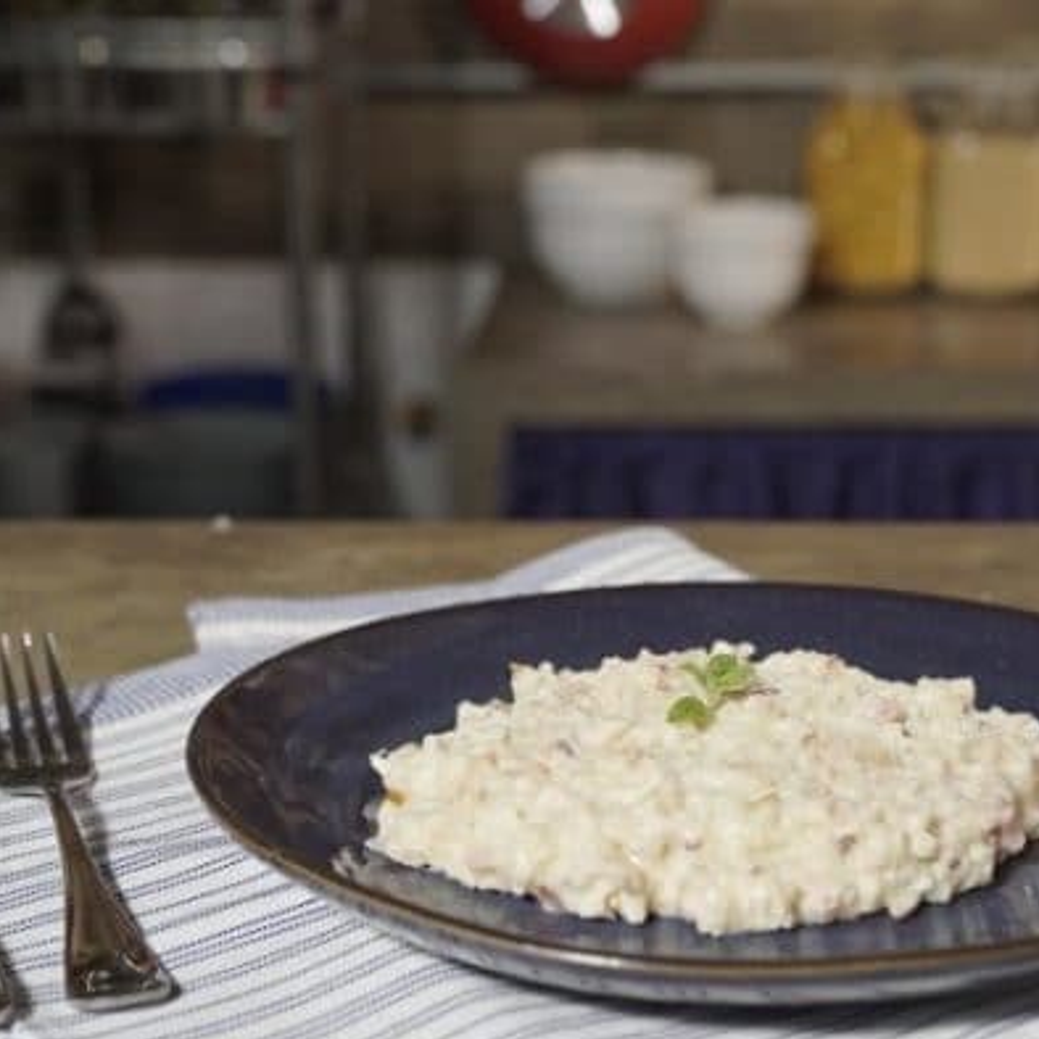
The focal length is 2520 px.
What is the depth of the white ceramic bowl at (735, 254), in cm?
246.1
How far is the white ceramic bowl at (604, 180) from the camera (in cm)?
259.4
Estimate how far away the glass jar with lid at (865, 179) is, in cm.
261.3
